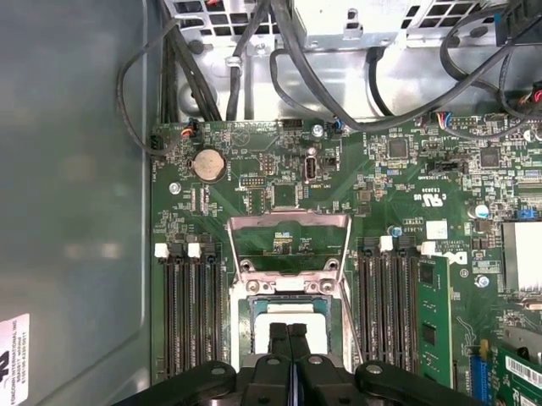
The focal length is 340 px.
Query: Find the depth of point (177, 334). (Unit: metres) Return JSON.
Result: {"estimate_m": 0.215}
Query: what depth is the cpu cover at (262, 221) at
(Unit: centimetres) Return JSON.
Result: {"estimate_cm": 21.4}
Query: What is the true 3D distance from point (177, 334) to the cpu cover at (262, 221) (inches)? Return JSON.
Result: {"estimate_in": 3.6}
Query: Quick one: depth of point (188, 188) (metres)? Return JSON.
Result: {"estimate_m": 0.222}
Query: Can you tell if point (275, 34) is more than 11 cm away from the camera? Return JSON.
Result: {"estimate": true}
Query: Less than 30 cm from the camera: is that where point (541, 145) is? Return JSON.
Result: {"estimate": true}
